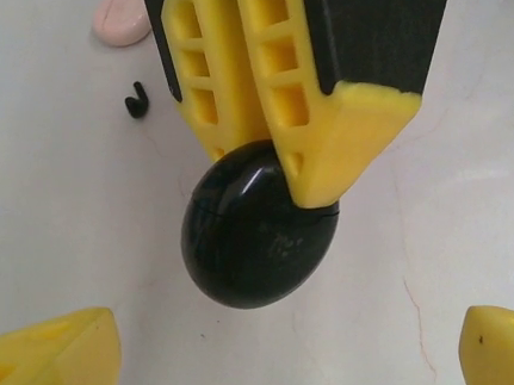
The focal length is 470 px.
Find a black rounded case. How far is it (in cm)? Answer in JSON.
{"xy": [246, 254], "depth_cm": 11.9}
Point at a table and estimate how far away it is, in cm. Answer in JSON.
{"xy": [20, 206], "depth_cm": 32.1}
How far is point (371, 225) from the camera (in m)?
0.27
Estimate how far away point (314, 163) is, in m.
0.11
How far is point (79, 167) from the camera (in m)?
0.33
